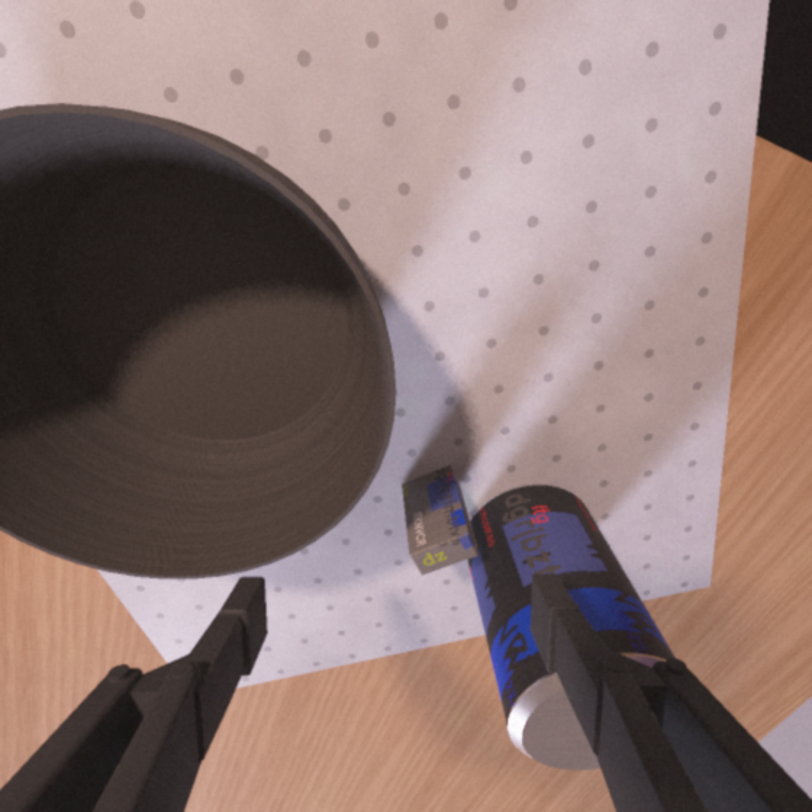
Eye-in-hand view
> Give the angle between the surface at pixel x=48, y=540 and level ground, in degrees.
88°.
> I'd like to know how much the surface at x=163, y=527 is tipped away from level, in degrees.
83°.
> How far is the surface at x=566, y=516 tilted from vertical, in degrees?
0°.
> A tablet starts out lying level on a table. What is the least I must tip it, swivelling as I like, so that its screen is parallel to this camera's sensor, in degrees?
29°.
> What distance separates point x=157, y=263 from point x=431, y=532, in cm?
16 centimeters.
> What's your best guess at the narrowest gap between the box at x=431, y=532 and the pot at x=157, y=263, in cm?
5 centimeters.
